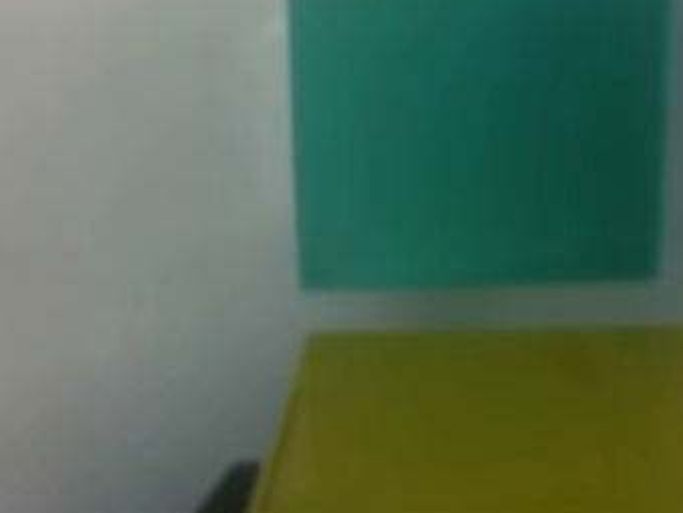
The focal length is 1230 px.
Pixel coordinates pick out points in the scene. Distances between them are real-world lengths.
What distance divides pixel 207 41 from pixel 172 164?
0.055 feet

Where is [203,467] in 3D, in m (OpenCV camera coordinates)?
(-0.019, 0.029, 0.175)

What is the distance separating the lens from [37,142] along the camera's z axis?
0.16 metres

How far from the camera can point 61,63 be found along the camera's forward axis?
0.16 metres

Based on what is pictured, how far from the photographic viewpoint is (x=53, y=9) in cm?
15.6

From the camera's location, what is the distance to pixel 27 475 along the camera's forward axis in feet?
0.57

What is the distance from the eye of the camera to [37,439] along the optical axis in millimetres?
172

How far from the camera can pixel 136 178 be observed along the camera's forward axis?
0.533 feet

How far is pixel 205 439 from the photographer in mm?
174

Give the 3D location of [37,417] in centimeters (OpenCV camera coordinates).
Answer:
(-4.0, 2.1, 17.2)

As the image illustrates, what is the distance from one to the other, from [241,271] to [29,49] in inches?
1.53

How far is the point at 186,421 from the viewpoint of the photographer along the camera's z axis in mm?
173

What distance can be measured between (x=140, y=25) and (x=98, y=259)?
0.03 m

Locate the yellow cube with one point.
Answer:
[522,495]

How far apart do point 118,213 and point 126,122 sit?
0.01m
